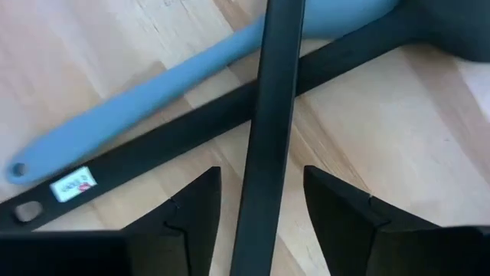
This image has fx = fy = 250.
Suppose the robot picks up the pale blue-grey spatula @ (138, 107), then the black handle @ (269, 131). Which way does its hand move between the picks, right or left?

right

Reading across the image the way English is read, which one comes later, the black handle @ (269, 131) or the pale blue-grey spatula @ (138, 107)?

the black handle

